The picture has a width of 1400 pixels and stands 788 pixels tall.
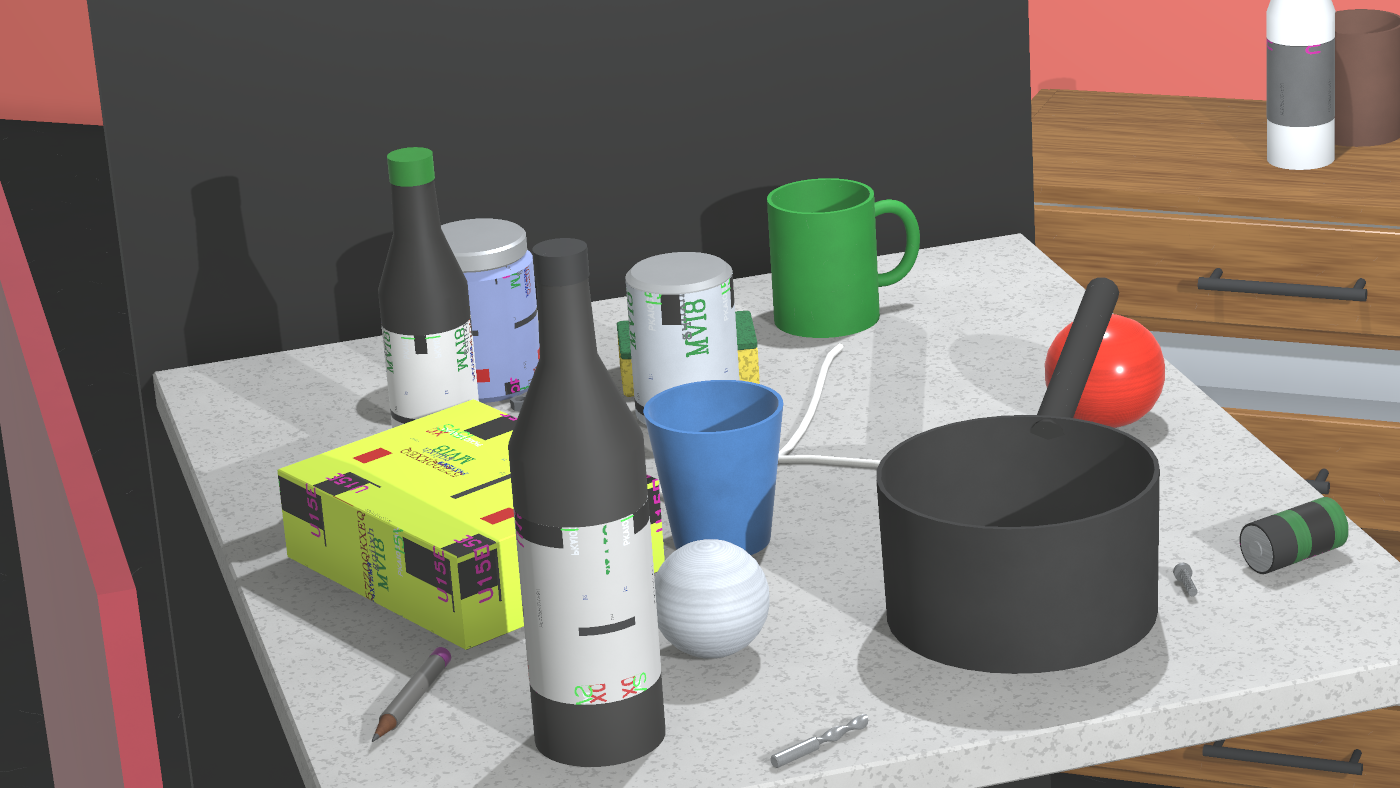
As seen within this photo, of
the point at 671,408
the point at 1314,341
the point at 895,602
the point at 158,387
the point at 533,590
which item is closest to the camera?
the point at 533,590

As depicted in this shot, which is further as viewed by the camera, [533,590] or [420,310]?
[420,310]

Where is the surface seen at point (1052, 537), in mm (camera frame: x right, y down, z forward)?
(204, 83, 2059)

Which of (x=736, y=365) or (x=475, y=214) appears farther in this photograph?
(x=475, y=214)

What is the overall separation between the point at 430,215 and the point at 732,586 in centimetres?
38.5

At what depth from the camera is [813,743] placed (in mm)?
2017

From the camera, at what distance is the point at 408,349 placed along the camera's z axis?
2355 millimetres

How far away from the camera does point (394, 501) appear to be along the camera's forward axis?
222.9 cm

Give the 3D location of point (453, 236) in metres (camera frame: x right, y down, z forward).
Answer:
(-0.175, -0.112, 2.527)

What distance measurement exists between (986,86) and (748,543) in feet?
2.002

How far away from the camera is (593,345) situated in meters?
1.957

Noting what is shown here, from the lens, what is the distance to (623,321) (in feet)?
8.437

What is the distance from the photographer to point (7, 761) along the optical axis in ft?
11.669

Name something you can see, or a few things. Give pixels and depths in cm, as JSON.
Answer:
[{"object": "box", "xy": [422, 521], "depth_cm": 219.7}, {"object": "bolt", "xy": [1185, 577], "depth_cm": 218.2}]

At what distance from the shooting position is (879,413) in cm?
247.4

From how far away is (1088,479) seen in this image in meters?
2.207

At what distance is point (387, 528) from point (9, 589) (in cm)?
183.3

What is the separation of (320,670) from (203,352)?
540 millimetres
